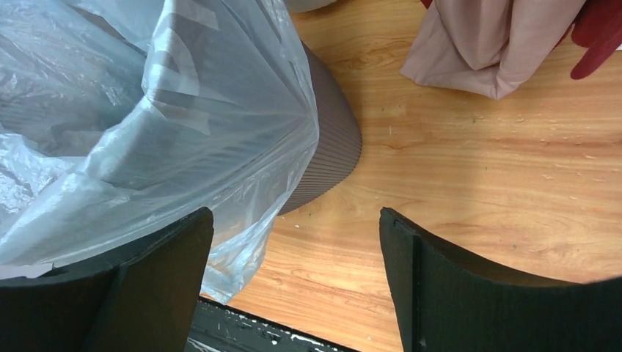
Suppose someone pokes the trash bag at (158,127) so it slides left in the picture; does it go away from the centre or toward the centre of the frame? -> Away from the centre.
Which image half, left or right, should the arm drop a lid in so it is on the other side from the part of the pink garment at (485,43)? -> Left.
